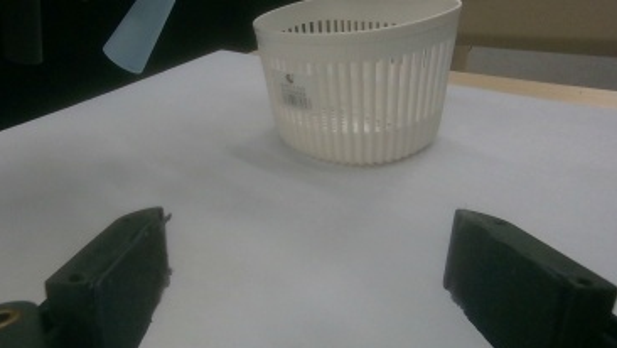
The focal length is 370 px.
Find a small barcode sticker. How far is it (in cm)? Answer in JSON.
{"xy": [295, 83], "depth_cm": 27.0}
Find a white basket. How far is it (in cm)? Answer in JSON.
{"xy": [356, 54], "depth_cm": 23.7}
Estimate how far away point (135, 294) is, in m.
0.078
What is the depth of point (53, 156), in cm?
39.1
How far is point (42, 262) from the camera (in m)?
0.252
